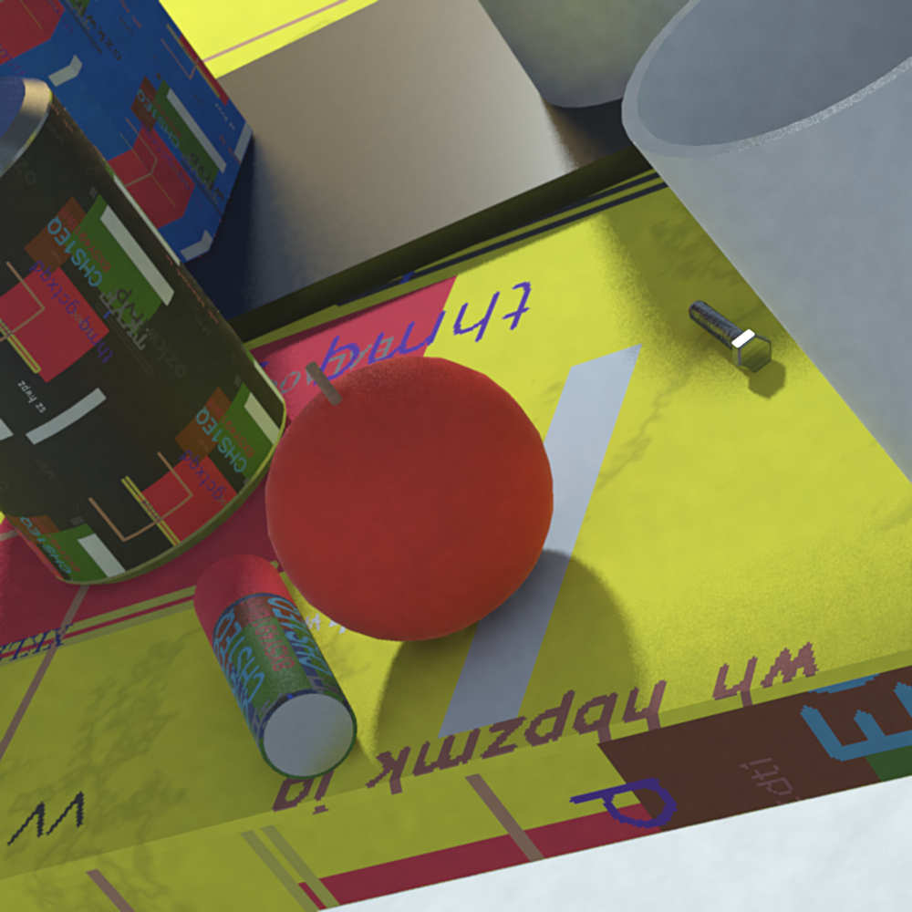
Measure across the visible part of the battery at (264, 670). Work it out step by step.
Real size ≈ 2.0 cm
Edges: (230, 687), (317, 644)
Apparent size = √((317 - 230)² + (687 - 644)²) = 97 px
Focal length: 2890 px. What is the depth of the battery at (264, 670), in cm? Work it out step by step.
Distance from the camera = focal length · real size / apparent size = 2890 · 2.0 / 97 = 59.6 cm
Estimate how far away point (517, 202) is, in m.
0.74
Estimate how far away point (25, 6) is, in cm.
78.6
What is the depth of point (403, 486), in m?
0.58
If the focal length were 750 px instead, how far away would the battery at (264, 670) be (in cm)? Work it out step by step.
Distance from the camera = focal length · real size / apparent size = 750 · 2.0 / 97 = 15.5 cm
